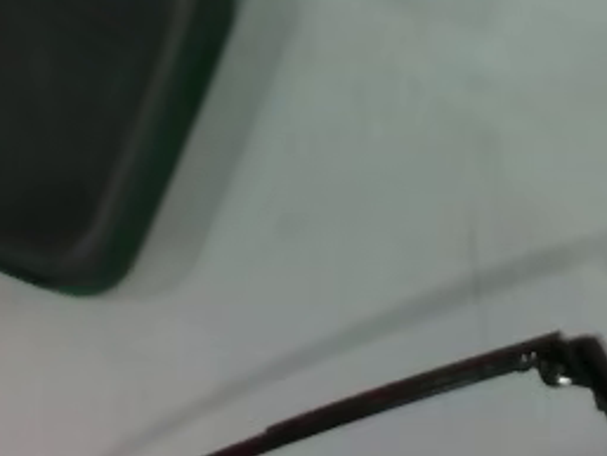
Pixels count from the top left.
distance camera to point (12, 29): 10.0 in
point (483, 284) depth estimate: 9.5 in
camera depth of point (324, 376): 9.7 in
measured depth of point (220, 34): 9.9 in
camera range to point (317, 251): 9.8 in
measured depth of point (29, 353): 10.2 in
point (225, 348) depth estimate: 9.9 in
